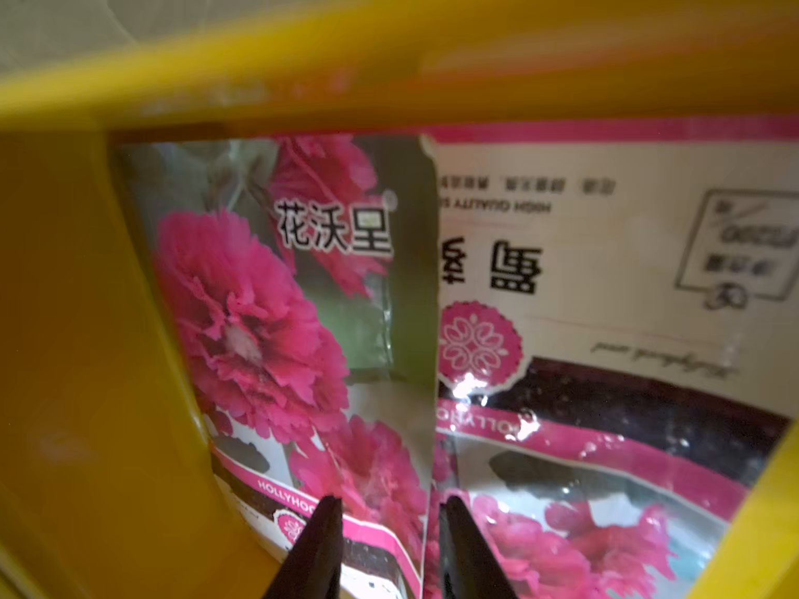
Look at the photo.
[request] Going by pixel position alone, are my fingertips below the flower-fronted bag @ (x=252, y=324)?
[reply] Yes.
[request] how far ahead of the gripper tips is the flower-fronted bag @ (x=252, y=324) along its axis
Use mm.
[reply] About 23 mm, forward only.
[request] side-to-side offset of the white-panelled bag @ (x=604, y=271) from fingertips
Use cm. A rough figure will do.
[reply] It comes to 4 cm to the right.
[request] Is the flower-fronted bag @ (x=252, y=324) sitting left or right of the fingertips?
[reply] left
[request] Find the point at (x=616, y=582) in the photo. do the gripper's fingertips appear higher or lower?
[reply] In the photo, the gripper's fingertips appear higher than the point at (x=616, y=582).
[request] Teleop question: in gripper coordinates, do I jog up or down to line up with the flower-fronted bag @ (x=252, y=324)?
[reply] Move the gripper up.
